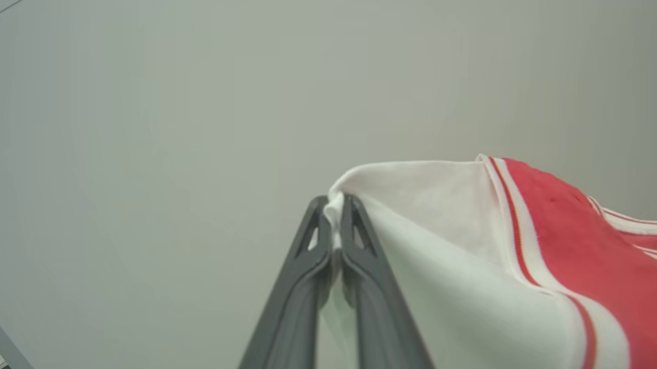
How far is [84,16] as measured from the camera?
372 millimetres

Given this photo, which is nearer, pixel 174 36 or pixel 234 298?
pixel 174 36

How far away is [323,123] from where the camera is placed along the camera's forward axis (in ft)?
1.358

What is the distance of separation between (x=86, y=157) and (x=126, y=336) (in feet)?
0.777

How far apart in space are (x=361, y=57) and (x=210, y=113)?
19.2cm

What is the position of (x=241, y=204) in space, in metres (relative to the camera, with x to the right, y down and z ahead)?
(-0.108, 0.024, 0.419)

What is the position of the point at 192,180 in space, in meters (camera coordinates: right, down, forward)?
(-0.166, -0.005, 0.408)

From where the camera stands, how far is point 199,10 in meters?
0.381

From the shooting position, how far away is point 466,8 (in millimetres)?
405

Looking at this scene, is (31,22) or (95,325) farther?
(95,325)

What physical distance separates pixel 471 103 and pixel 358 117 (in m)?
0.144

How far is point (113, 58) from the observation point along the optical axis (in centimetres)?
38.0

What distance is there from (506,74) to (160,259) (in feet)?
1.620

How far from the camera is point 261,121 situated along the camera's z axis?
40.5 centimetres

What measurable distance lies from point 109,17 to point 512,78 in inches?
19.27

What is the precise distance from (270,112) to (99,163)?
214mm

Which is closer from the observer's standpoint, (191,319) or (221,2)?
(221,2)

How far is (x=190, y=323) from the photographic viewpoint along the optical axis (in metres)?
0.432

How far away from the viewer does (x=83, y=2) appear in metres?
0.370

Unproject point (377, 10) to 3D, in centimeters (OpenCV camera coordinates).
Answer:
(5.9, -20.7, 39.7)

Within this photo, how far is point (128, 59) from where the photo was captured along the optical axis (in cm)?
38.2
